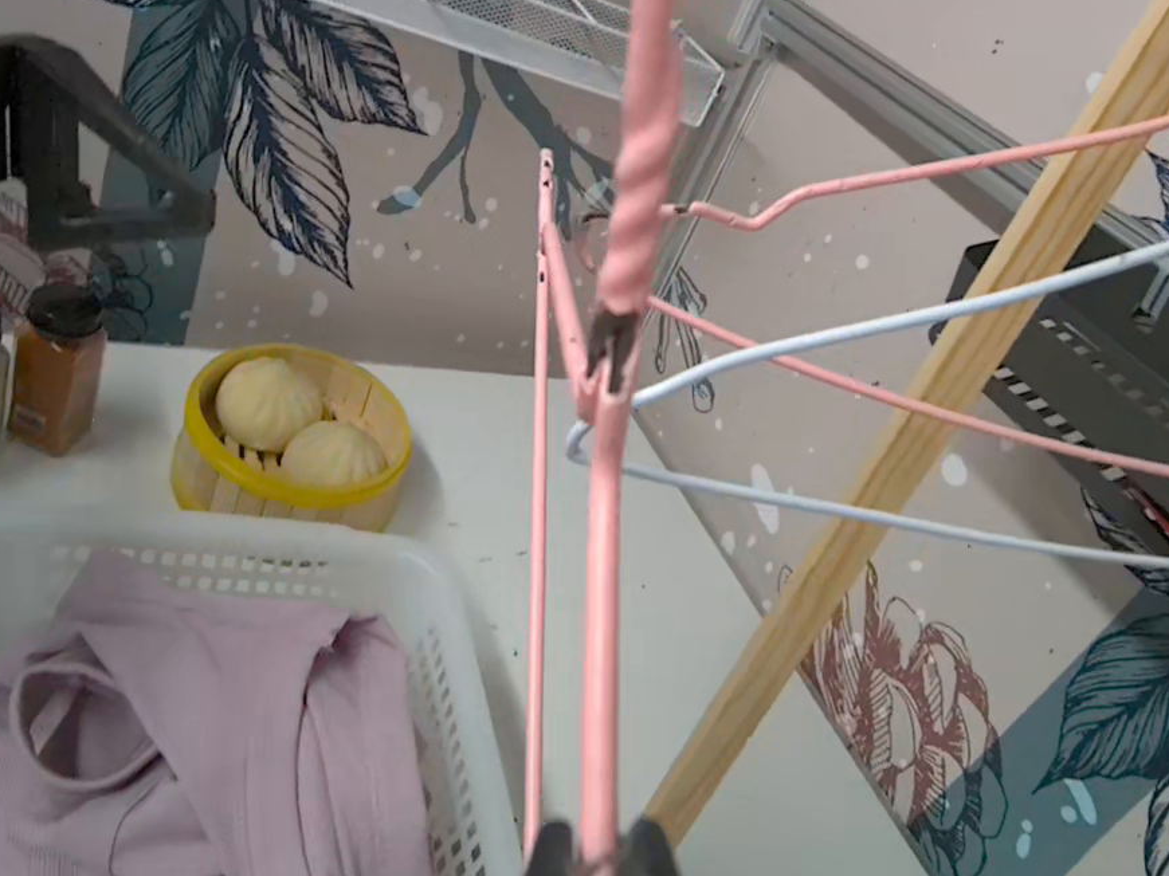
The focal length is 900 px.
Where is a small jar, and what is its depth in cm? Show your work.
Pixel: (63, 341)
Edges: (42, 449), (72, 285)
Size in the image = √((72 − 42)² + (449 − 285)²) = 167 px
Actual size ≈ 11.2 cm
Depth = focal length × actual size ÷ size in the image = 900 × 11.2 ÷ 167 = 60.4 cm
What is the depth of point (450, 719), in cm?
48.0
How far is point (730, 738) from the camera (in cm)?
47.7
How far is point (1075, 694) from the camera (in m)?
0.652
